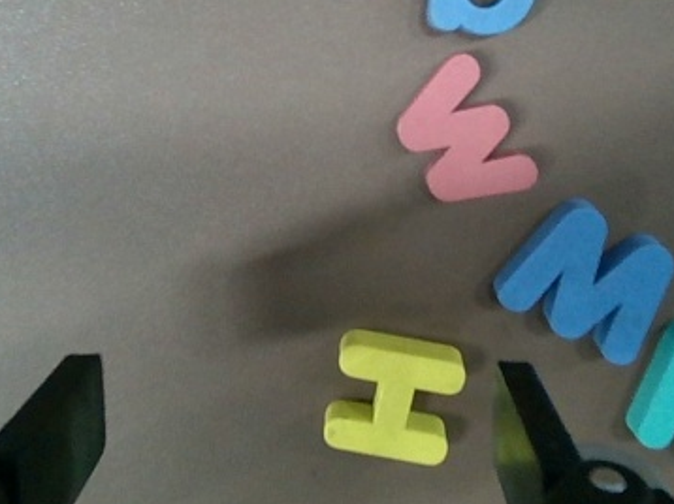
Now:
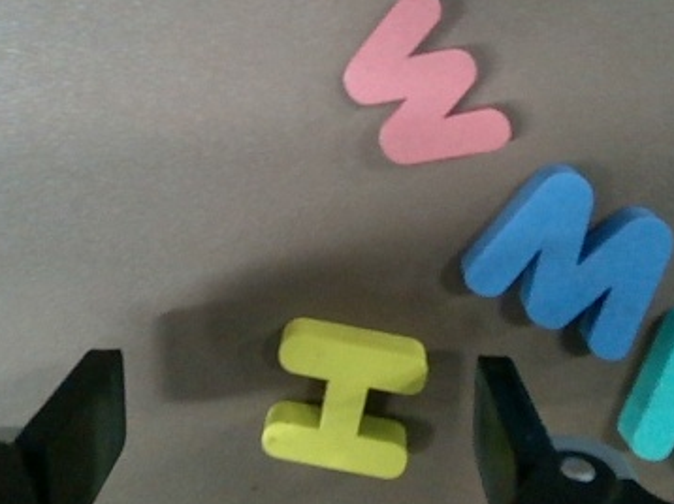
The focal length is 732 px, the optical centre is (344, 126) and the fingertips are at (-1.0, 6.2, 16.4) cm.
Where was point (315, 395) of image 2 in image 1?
[367, 394]
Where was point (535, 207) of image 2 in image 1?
[558, 237]
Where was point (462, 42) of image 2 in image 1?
[496, 96]
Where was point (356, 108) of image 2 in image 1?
[406, 152]
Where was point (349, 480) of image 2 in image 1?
[397, 466]
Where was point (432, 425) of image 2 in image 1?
[468, 419]
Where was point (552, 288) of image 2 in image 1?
[571, 305]
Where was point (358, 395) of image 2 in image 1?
[406, 395]
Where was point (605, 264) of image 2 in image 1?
[616, 284]
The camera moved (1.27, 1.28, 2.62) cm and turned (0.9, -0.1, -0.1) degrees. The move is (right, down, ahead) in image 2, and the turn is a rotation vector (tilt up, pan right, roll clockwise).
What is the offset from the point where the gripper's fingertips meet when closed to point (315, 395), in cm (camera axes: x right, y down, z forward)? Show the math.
In image 1: (367, 394)
Lens distortion: small
Corrected for the turn = (367, 394) rotated by (-0.9, 0.1, 0.1) degrees = (368, 407)
Parallax in x = 368 - 315 = 53 px
Pixels from centre = 368 - 344 = 24 px
Depth = (focal length · move right - pixels from centre · move ahead) / parallax = (732 · 1.27 - 24 · 2.62) / 53 = (929.64 - 62.88) / 53 = 866.76 / 53 = 16.4 cm
Right of the camera = (x - centre x) · depth / focal length = (315 - 344) · 16.4 / 732 = -0.6 cm
Down from the camera = (y - centre y) · depth / focal length = (395 - 126) · 16.4 / 732 = 6.0 cm
From the fingertips = (right, down, depth) - fingertips = (-0.6, 6.0, 16.4) - (-1.0, 6.2, 16.4) = (0.4, -0.2, 0.0) cm
Between the fingers? yes
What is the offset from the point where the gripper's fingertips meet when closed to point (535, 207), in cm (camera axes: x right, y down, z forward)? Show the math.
In image 1: (558, 237)
Lens distortion: small
Corrected for the turn = (558, 237) rotated by (-0.9, 0.1, 0.1) degrees = (560, 249)
Parallax in y = 249 - 207 = 42 px
Pixels from centre = 249 - 126 = 123 px
Depth = (focal length · move down - pixels from centre · move ahead) / parallax = (732 · 1.28 - 123 · 2.62) / 42 = (936.96 - 322.26) / 42 = 614.7 / 42 = 14.6 cm
Right of the camera = (x - centre x) · depth / focal length = (535 - 344) · 14.6 / 732 = 3.8 cm
Down from the camera = (y - centre y) · depth / focal length = (207 - 126) · 14.6 / 732 = 1.6 cm
From the fingertips = (right, down, depth) - fingertips = (3.8, 1.6, 14.6) - (-1.0, 6.2, 16.4) = (4.8, -4.6, -1.8) cm
Between the fingers? no
